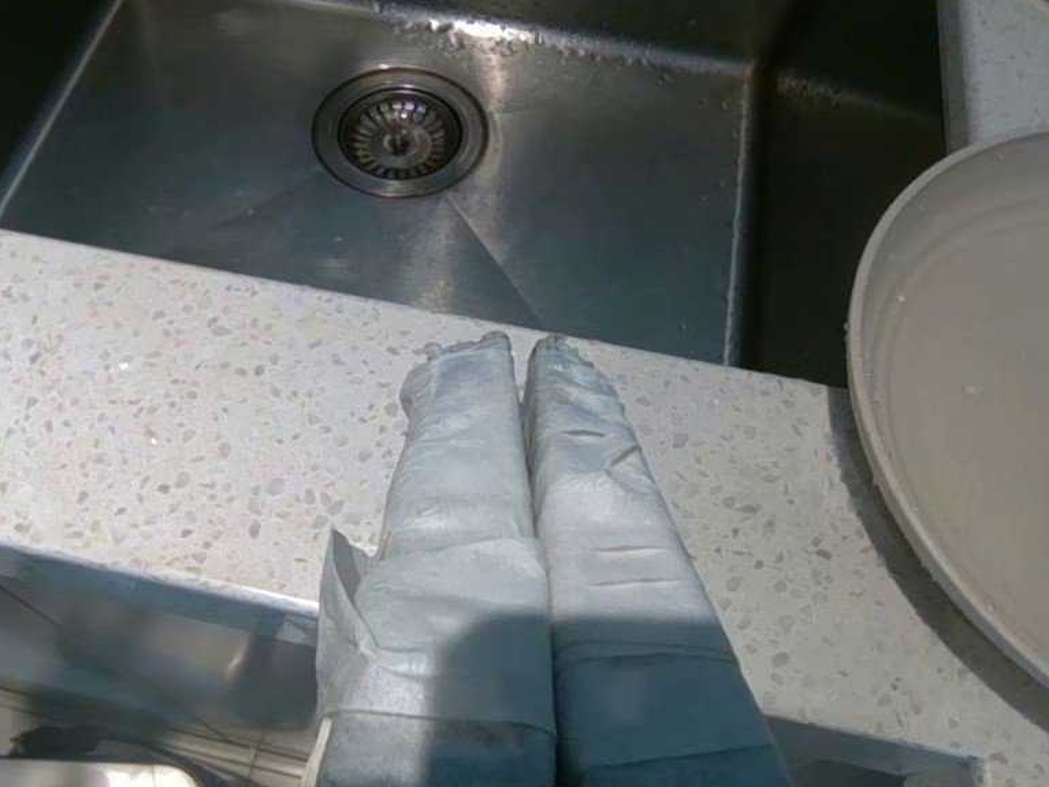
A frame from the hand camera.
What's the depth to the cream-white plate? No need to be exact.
Approx. 0.27 meters
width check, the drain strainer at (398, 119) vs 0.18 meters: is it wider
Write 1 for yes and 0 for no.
0
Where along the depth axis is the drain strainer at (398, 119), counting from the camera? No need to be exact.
Approx. 0.59 meters
